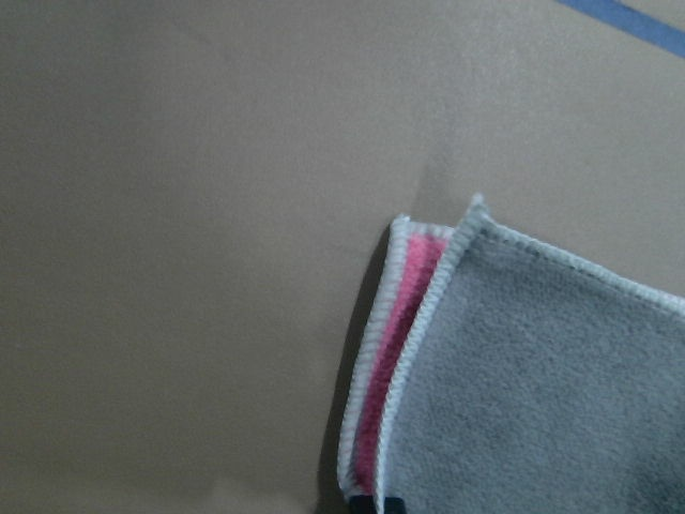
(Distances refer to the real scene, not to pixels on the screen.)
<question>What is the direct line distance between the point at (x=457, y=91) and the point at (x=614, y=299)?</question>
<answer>9.4 cm</answer>
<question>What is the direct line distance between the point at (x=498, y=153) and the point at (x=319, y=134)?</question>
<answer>6.4 cm</answer>
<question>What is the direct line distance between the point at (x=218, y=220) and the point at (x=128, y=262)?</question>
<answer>3.0 cm</answer>
